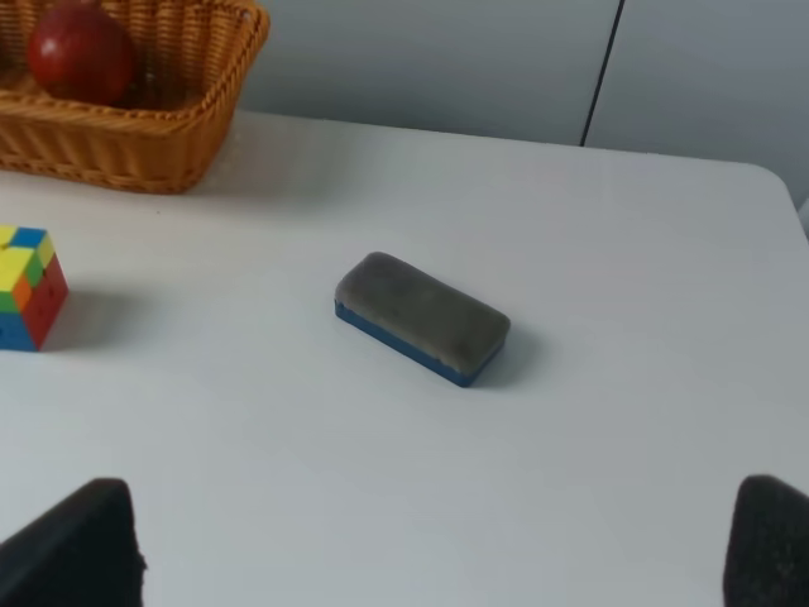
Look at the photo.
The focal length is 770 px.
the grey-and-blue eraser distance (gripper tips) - 0.36 meters
